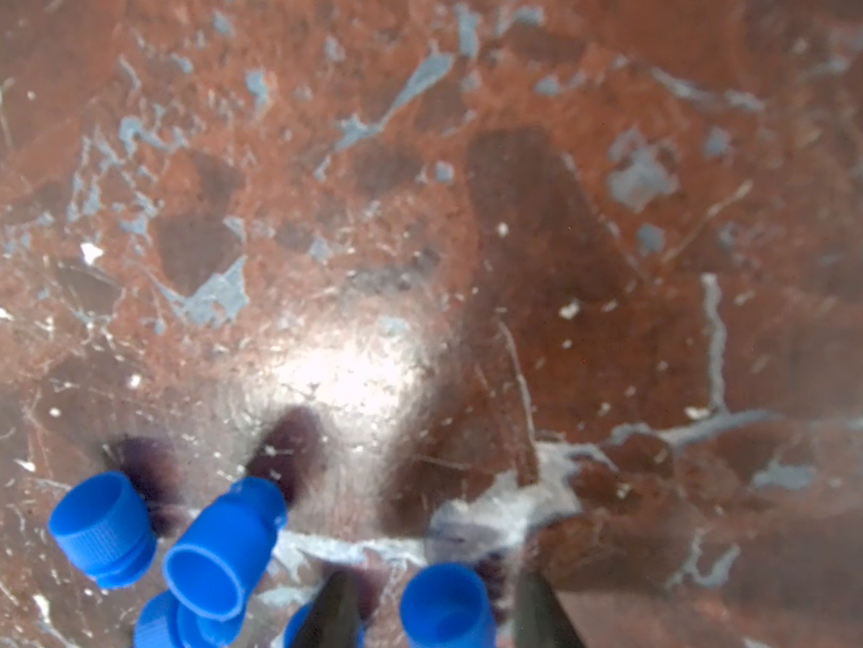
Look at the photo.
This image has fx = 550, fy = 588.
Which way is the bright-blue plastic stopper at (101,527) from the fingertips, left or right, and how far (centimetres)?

That's 6.5 cm to the left.

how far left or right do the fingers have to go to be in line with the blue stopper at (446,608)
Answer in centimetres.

Roughly 0.2 cm to the right.

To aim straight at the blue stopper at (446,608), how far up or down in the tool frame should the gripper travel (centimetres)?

Just 0.2 cm down.

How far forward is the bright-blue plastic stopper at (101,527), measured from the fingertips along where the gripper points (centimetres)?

That'd be 1.3 cm.

